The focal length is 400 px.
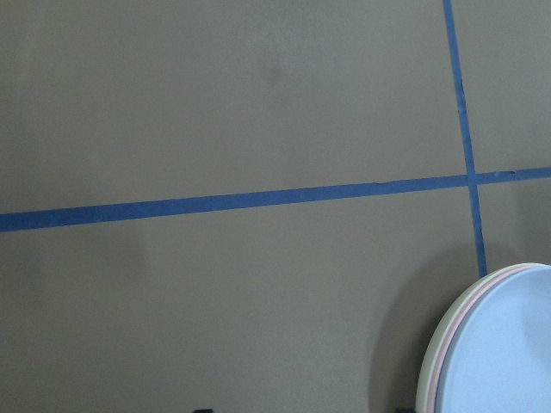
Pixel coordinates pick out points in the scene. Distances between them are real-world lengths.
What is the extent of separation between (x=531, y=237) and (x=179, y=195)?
324mm

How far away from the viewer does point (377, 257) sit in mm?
308

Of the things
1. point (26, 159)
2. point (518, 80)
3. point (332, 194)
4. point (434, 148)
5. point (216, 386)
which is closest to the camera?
point (26, 159)

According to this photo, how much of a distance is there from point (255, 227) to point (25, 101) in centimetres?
15.6

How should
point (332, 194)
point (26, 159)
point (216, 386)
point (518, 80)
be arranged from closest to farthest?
point (26, 159)
point (216, 386)
point (332, 194)
point (518, 80)

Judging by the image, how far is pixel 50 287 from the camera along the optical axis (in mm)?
226

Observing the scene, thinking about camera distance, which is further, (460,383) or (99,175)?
(460,383)

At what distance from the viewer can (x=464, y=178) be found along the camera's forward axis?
0.346 metres

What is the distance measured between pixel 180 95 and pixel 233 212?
8.4cm

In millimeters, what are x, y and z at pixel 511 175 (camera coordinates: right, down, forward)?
(217, -31, 368)

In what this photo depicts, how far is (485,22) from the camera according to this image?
36.8cm

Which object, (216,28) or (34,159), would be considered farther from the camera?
(216,28)

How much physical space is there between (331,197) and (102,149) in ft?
0.518

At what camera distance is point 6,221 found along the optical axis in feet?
0.722

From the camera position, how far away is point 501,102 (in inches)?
14.50

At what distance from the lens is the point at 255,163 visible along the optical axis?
0.276 metres

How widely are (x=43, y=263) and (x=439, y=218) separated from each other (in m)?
0.289

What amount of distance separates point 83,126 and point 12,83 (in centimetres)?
4.3

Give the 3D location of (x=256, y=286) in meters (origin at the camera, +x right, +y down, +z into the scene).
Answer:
(-0.013, 0.053, 0.270)

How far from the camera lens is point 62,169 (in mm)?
232

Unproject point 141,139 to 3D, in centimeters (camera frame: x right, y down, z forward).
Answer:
(-8.3, -4.3, 24.9)

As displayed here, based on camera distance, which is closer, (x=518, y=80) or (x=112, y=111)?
(x=112, y=111)

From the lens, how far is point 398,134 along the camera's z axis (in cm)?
32.3
